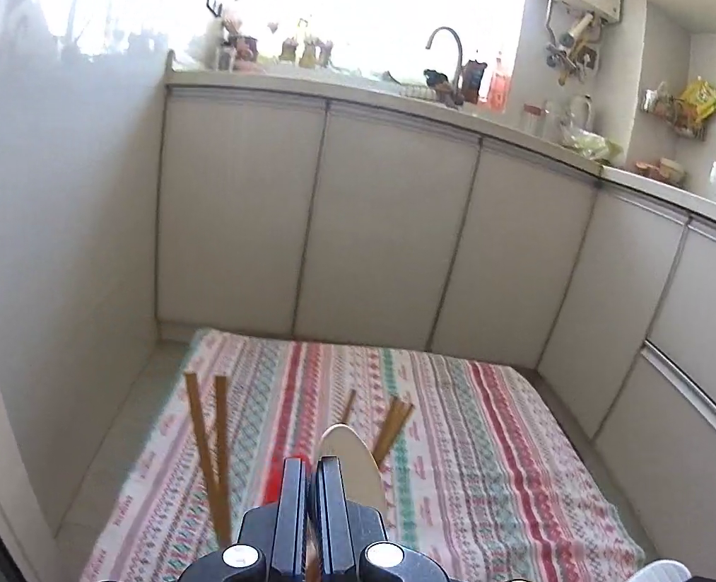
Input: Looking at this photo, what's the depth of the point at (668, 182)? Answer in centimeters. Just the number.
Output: 131.1
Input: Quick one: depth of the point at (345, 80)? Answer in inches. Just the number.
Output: 59.9
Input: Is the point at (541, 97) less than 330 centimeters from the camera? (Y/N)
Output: Y
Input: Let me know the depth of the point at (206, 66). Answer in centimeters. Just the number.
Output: 126.4
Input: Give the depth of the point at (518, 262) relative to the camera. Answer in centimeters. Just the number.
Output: 122.3
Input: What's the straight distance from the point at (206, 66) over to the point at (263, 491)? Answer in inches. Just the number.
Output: 53.2
